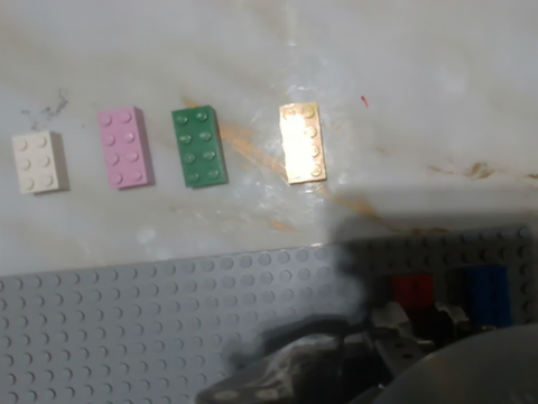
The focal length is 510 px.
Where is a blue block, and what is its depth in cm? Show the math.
Pixel: (485, 278)
Opposite edges: (467, 299), (507, 295)
Apparent span = √((507 - 467)² + (299 - 295)²) = 40 px
Physical span ≈ 1.6 cm
Distance = focal length × physical span / apparent span = 510 × 1.6 / 40 = 20.4 cm
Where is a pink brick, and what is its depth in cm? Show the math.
Pixel: (122, 129)
Opposite edges: (118, 109), (132, 185)
Apparent span = √((132 - 118)² + (185 - 109)²) = 77 px
Physical span ≈ 3.1 cm
Distance = focal length × physical span / apparent span = 510 × 3.1 / 77 = 20.5 cm
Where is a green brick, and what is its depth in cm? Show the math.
Pixel: (194, 119)
Opposite edges: (192, 108), (207, 185)
Apparent span = √((207 - 192)² + (185 - 108)²) = 78 px
Physical span ≈ 3.2 cm
Distance = focal length × physical span / apparent span = 510 × 3.2 / 78 = 20.9 cm
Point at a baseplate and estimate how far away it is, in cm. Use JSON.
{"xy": [114, 334], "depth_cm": 21.6}
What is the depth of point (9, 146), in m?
0.217
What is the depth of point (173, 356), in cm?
21.8
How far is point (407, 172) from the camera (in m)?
0.220
